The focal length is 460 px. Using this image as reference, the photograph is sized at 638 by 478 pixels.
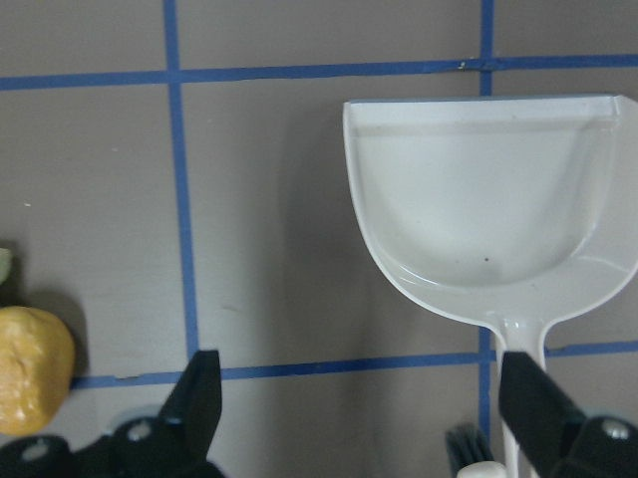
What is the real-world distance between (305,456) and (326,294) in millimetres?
135

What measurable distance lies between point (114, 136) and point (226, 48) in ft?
0.362

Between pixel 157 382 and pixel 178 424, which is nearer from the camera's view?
pixel 178 424

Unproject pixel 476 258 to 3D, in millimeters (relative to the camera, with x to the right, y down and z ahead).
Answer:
(124, 17, 375)

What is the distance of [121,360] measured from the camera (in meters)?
0.365

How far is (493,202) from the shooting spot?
0.374 m

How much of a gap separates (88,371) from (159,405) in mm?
63

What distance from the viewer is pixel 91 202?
35.8 centimetres

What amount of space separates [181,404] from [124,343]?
0.952 feet

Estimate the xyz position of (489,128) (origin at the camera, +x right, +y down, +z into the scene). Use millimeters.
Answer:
(131, -86, 362)

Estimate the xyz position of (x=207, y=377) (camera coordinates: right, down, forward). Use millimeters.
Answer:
(-31, 38, 124)

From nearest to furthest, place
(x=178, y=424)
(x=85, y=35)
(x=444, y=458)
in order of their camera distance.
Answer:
1. (x=178, y=424)
2. (x=85, y=35)
3. (x=444, y=458)

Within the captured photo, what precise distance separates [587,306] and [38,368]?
0.389 meters

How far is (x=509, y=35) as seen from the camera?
364 mm

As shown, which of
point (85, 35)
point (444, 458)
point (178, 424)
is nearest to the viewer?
point (178, 424)

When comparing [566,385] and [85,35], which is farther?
[566,385]

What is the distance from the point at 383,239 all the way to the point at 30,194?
27.5 centimetres

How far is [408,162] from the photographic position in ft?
1.187

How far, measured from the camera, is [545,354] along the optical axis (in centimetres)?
38.4

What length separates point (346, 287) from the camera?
1.219 feet

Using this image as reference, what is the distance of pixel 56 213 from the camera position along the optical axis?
0.357 meters

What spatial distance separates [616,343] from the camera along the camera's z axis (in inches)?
15.20
